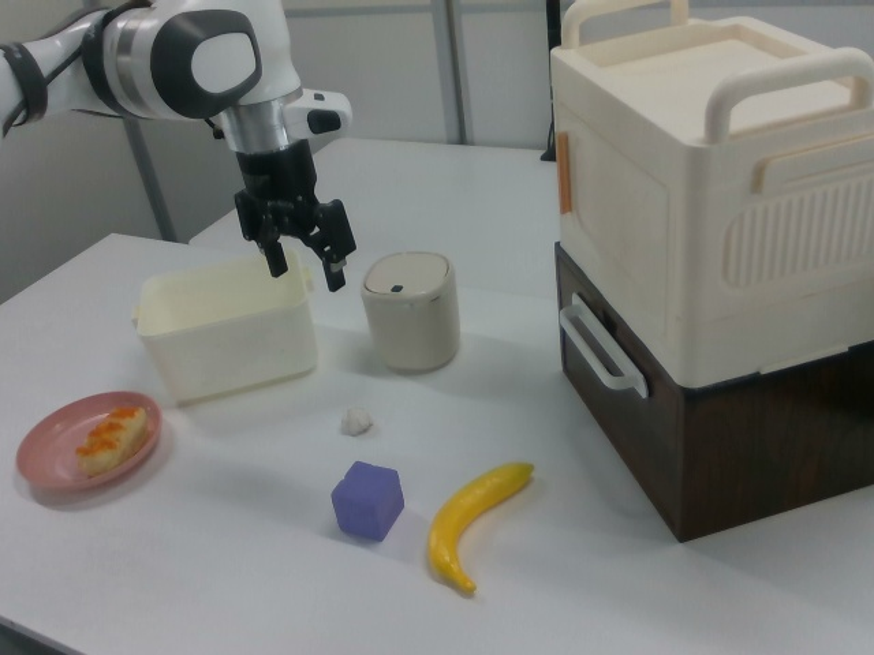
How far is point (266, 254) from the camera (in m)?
0.942
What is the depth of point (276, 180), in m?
0.838
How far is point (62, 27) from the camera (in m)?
0.755
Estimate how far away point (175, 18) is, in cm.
69.5
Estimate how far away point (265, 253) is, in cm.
94.2
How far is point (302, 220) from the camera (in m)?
0.873
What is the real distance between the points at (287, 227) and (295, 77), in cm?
15.5
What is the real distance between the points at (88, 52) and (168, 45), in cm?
9.5
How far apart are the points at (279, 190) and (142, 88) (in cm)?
17.6
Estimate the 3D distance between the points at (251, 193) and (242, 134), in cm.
6.9
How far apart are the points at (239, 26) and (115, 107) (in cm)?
13.7
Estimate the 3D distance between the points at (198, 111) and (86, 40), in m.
0.121
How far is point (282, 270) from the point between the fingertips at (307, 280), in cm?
4.3
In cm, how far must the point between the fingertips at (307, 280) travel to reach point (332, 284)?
5.2
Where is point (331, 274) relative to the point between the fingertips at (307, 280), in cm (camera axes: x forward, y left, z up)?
-4.4, -3.2, 0.3
